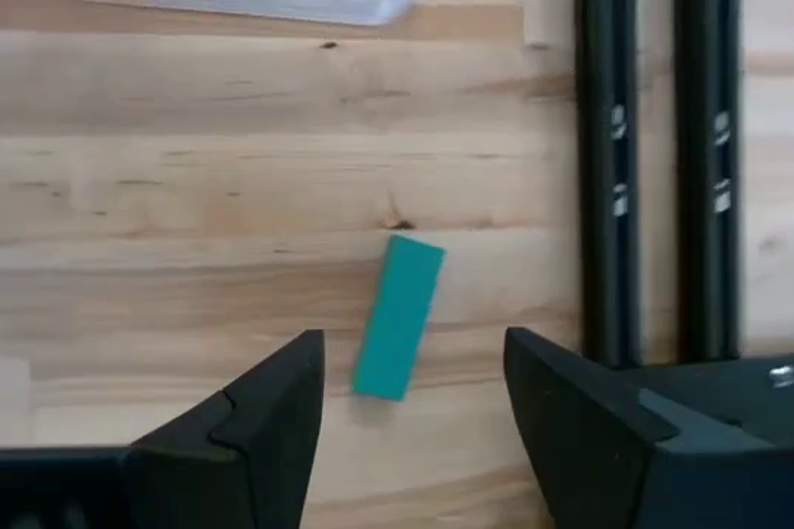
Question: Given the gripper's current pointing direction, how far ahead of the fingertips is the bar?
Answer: 0.098 m

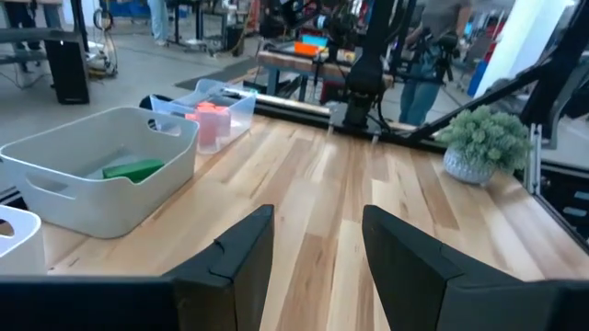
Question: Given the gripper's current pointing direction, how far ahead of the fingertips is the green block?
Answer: 0.272 m

